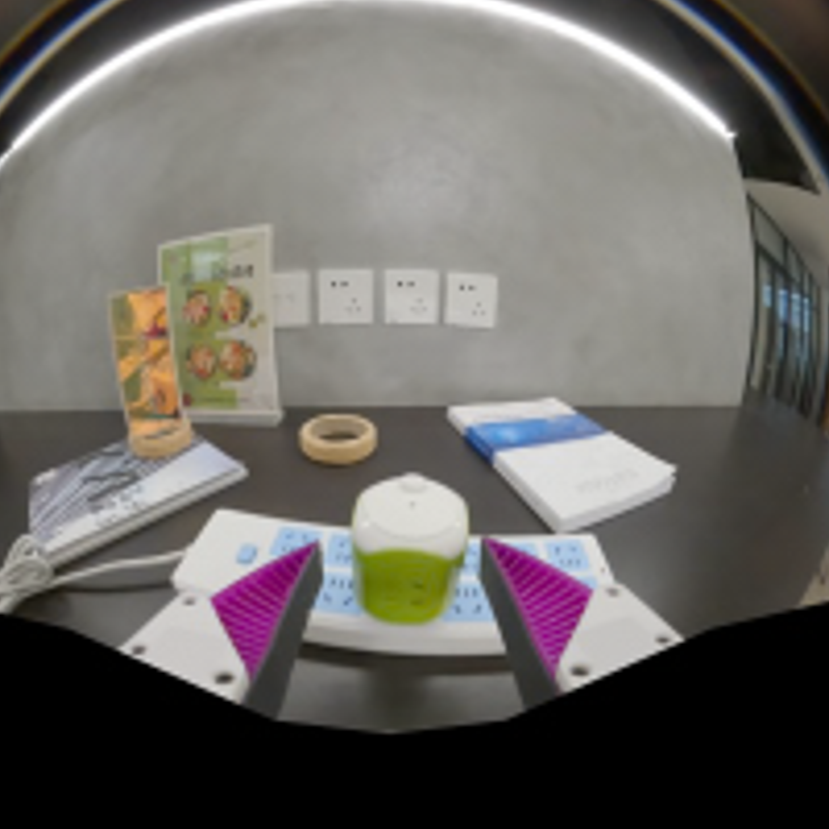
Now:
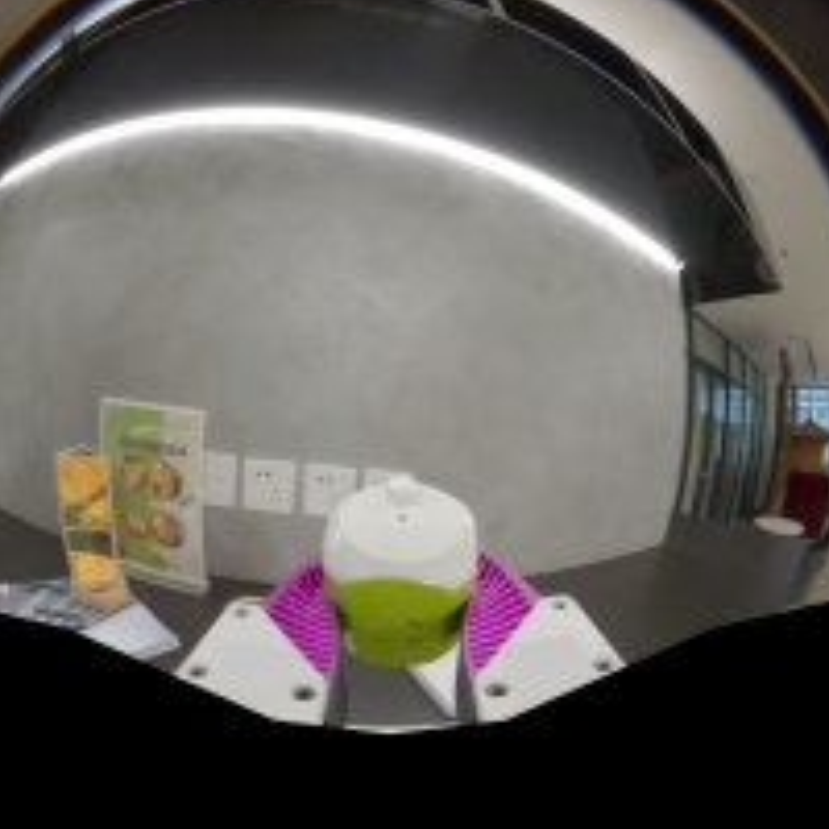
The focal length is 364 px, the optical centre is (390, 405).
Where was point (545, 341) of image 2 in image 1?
[614, 164]
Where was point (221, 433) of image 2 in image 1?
[290, 252]
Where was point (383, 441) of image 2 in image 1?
[463, 244]
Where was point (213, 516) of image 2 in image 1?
[286, 338]
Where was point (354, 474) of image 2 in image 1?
[436, 278]
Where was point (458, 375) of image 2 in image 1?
[532, 183]
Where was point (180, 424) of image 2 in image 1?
[245, 245]
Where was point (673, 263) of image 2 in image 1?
[725, 130]
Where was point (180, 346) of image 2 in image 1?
[240, 179]
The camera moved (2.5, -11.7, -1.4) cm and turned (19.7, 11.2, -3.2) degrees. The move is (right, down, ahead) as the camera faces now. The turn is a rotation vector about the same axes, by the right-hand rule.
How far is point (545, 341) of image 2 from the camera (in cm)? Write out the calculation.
Match in image 1: (614, 164)
Lens distortion: too large to triangulate
Estimated depth ≈ 70.5 cm
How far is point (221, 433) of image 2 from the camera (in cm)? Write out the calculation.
Match in image 1: (290, 252)
Lens distortion: too large to triangulate
Estimated depth ≈ 55.3 cm
